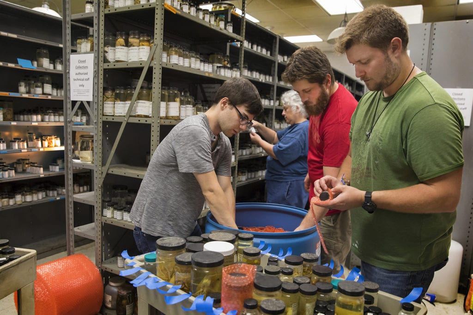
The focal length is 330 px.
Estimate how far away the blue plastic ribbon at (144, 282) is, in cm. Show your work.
Endpoints: (133, 285), (158, 278)
Actual size ≈ 7.7 cm
Apparent size = √((158 − 133)² + (285 − 278)²) = 26 px
Distance from the camera = focal length × actual size ÷ apparent size = 330 × 7.7 ÷ 26 = 97.7 cm
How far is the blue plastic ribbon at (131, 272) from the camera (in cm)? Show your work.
Endpoints: (119, 274), (143, 268)
Actual size ≈ 7.8 cm
Apparent size = √((143 − 119)² + (274 − 268)²) = 25 px
Distance from the camera = focal length × actual size ÷ apparent size = 330 × 7.8 ÷ 25 = 103.0 cm
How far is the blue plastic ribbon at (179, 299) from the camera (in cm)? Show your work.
Endpoints: (164, 299), (190, 296)
Actual size ≈ 7.2 cm
Apparent size = √((190 − 164)² + (299 − 296)²) = 26 px
Distance from the camera = focal length × actual size ÷ apparent size = 330 × 7.2 ÷ 26 = 91.4 cm
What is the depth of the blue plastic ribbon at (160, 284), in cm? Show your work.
Endpoints: (145, 284), (172, 285)
Actual size ≈ 7.8 cm
Apparent size = √((172 − 145)² + (285 − 284)²) = 27 px
Distance from the camera = focal length × actual size ÷ apparent size = 330 × 7.8 ÷ 27 = 95.3 cm
